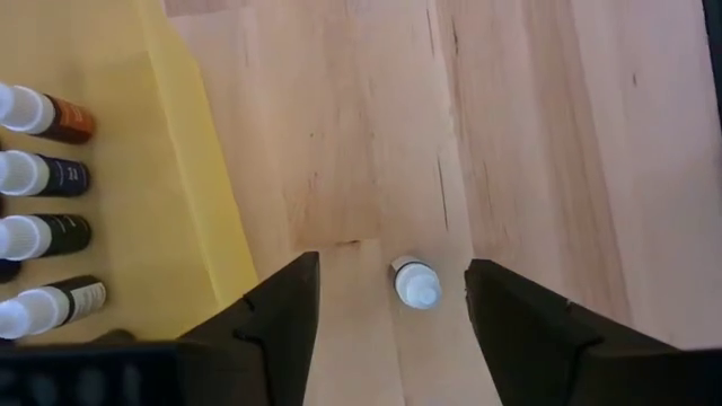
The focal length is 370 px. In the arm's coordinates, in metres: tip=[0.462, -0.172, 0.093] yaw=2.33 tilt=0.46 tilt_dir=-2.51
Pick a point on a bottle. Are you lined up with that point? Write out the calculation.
Bottle: pixel (415, 282)
Where the gripper would land: (375, 261)
Gap right in the picture ≈ 0.013 m
Gap up in the picture ≈ -0.007 m
Picture right, in the arm's axes = (cos(yaw), sin(yaw)) = (cos(2.33), sin(2.33)) = (-0.688, 0.725)
Picture up, in the arm's axes = (-sin(yaw), cos(yaw)) = (-0.725, -0.688)
Move = gap right · picture right + gap up · picture up = 0.013 · (-0.688, 0.725) + (-0.007) · (-0.725, -0.688) = (-0.004, 0.014) m
Target = tip + move = (0.462, -0.172) + (-0.004, 0.014) = (0.458, -0.158) m
Length of the move = √((-0.004)² + 0.014²) = 0.015 m
Lined up (within 0.02 m)? 0.015 < 0.02, so yes
